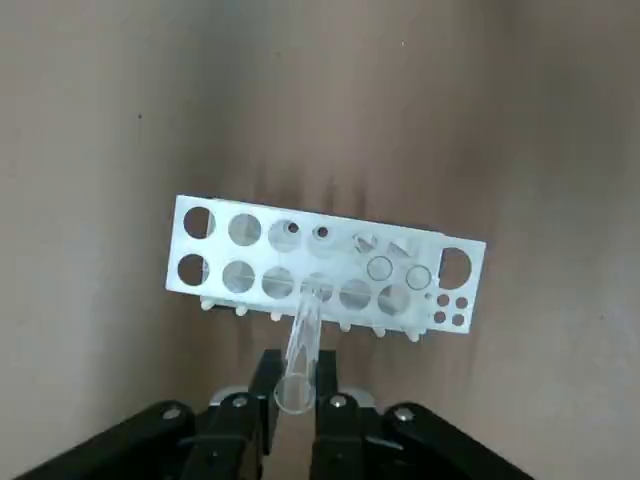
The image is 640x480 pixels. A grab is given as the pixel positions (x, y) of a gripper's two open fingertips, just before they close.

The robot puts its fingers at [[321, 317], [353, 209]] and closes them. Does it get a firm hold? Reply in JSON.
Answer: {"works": true}

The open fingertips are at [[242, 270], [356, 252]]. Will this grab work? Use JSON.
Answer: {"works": false, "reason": "too_narrow"}

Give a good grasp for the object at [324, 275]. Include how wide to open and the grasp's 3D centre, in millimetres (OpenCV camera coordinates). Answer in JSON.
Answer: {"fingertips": [[315, 318], [334, 205]], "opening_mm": 90, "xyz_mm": [2, 14, 303]}

